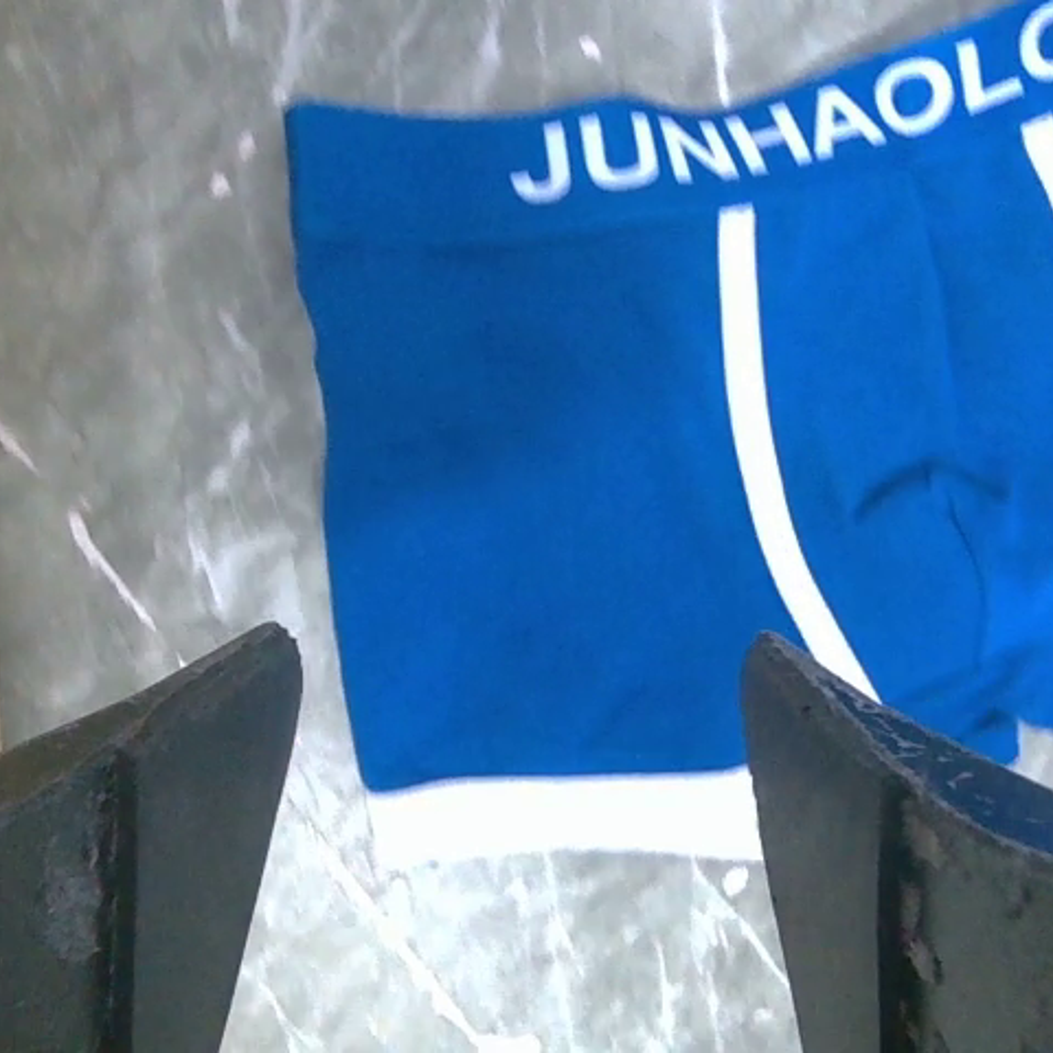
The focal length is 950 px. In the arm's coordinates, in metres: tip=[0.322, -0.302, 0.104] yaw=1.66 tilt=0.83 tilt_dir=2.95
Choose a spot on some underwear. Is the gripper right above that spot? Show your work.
Underwear: pixel (571, 503)
Spot straight below the gripper: (429, 572)
Error right in the image ≈ 0.035 m
Error up in the image ≈ 0.017 m
Image right, in the arm's axes = (cos(yaw), sin(yaw)) = (cos(1.66), sin(1.66)) = (-0.089, 0.996)
Image up, in the arm's axes = (-sin(yaw), cos(yaw)) = (-0.996, -0.089)
Move = error right · image right + error up · image up = 0.035 · (-0.089, 0.996) + 0.017 · (-0.996, -0.089) = (-0.020, 0.033) m
New position = tip + move = (0.322, -0.302) + (-0.020, 0.033) = (0.302, -0.269) m
Distance to move = √((-0.020)² + 0.033²) = 0.039 m
Lined up (within 0.02 m)? 0.039 ≥ 0.02, so no
